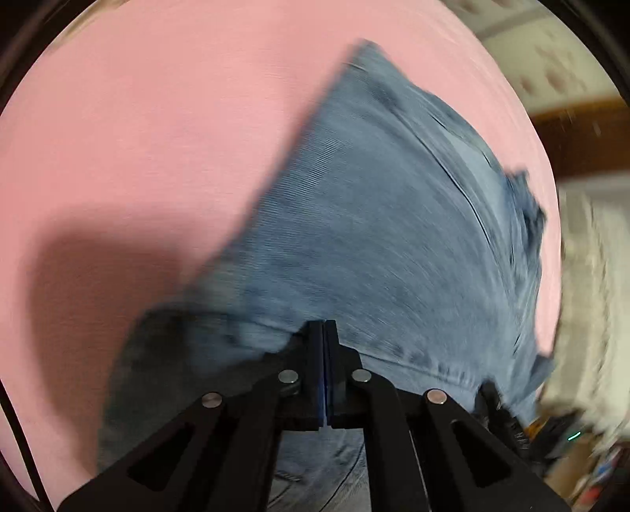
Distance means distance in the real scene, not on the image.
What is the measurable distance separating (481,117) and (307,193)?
301 mm

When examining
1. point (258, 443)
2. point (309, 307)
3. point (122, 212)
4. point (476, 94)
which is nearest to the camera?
point (258, 443)

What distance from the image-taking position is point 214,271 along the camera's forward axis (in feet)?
0.30

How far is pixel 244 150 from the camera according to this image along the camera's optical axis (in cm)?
9.5

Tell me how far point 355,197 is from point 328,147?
0.096ft

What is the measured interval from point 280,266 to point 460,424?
0.09m

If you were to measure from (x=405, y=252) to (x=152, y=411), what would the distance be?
0.15 metres

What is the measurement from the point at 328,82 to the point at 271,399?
16.1 cm

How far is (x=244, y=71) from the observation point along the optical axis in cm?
9.1

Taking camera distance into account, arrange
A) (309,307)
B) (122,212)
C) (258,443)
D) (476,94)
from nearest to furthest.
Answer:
(258,443)
(122,212)
(309,307)
(476,94)

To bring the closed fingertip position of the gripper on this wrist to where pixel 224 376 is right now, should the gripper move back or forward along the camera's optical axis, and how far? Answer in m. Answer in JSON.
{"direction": "back", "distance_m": 0.038}

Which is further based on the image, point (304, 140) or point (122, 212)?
point (304, 140)

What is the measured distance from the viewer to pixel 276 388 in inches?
2.78

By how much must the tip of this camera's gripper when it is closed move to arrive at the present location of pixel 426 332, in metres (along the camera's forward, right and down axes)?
(0.003, 0.070, 0.005)

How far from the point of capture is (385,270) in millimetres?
119

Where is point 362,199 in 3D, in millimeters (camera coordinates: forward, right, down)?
(115, 24, -34)

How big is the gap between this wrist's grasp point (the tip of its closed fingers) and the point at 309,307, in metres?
0.03

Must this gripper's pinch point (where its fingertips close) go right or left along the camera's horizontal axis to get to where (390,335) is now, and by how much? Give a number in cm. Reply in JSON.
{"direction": "right", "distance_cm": 4.1}

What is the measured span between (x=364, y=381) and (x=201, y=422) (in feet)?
0.17

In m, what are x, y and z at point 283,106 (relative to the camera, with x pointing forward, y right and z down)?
(0.103, -0.015, -0.082)

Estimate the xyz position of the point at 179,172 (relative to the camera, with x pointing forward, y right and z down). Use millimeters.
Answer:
(82, -54, -38)

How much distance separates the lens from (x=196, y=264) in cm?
8.9

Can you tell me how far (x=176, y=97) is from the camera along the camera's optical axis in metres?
0.08

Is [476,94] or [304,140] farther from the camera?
[476,94]

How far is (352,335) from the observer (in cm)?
11.2

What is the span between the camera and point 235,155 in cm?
9.3

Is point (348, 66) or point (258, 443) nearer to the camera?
point (258, 443)
